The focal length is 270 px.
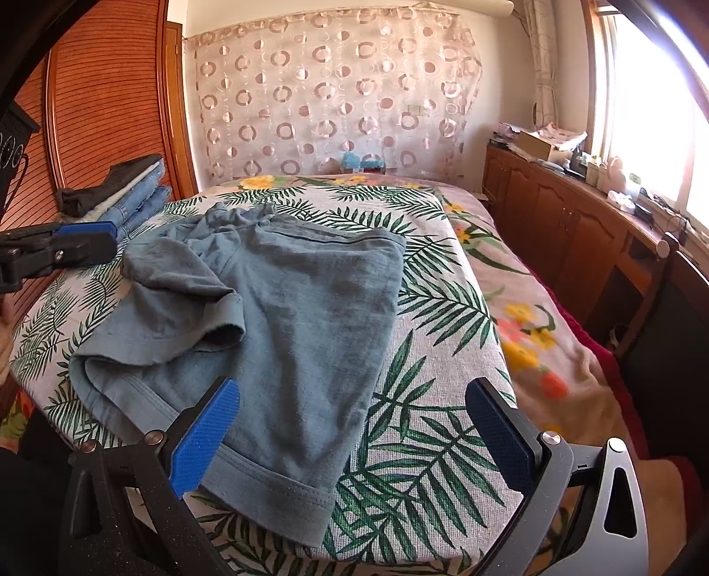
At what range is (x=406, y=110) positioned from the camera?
5.759ft

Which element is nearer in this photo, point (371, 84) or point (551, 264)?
point (551, 264)

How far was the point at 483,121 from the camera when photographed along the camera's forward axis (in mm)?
1701

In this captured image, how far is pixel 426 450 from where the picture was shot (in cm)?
11.0

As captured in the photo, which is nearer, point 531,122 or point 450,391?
point 450,391

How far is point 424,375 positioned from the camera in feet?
0.47

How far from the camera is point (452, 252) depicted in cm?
23.3

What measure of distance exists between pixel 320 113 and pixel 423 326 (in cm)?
230.8

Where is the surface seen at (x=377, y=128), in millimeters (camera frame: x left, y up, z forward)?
(-233, 1448, 1883)

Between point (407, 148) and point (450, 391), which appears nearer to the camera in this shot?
point (450, 391)

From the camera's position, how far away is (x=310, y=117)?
1852 mm

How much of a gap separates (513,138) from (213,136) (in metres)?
2.43

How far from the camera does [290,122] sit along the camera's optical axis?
1.88m

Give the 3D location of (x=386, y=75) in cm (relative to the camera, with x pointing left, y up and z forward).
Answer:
(-29.8, 181.6, 159.3)

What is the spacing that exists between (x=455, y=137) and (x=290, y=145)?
1345 mm

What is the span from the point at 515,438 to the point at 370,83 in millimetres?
2399

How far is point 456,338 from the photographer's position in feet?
0.53
